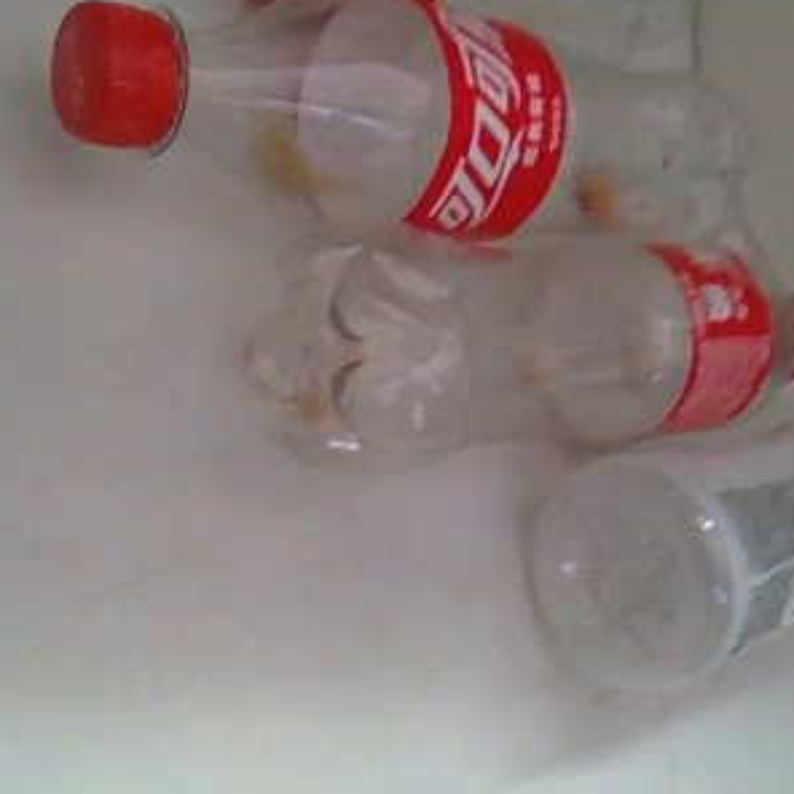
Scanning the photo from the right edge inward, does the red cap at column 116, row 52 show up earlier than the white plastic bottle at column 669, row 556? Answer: no
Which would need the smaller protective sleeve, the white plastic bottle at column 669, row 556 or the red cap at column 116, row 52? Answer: the red cap
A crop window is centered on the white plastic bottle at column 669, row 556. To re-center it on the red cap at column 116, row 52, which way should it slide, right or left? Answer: left
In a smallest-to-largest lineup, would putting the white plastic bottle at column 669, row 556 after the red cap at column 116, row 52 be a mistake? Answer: no
